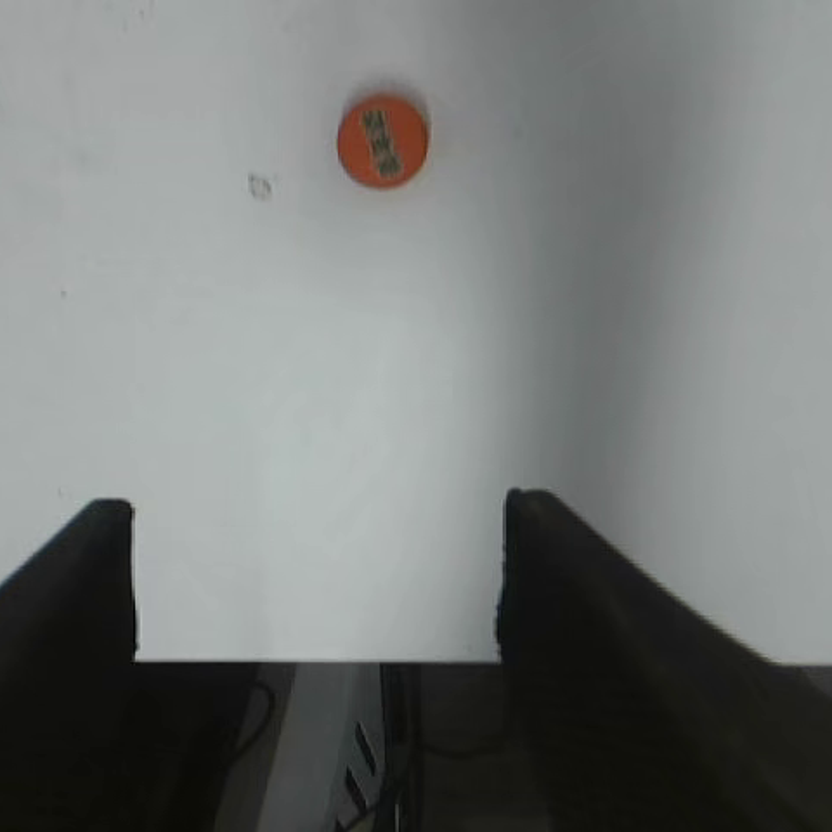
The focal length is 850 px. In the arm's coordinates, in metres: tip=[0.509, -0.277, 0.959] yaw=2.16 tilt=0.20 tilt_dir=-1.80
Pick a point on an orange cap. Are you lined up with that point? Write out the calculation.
Orange cap: pixel (383, 130)
Where the gripper would land: (380, 317)
Error right in the image ≈ 0.000 m
Error up in the image ≈ 0.060 m
Image right, in the arm's axes = (cos(yaw), sin(yaw)) = (cos(2.16), sin(2.16)) = (-0.556, 0.831)
Image up, in the arm's axes = (-sin(yaw), cos(yaw)) = (-0.831, -0.556)
Move = error right × image right + error up × image up = 0.000 × (-0.556, 0.831) + 0.060 × (-0.831, -0.556) = (-0.050, -0.033) m
Goal = tip + move = (0.509, -0.277) + (-0.050, -0.033) = (0.459, -0.310) m
Distance to move = √((-0.050)² + (-0.033)²) = 0.060 m
Lined up (within 0.02 m)? 0.060 ≥ 0.02, so no
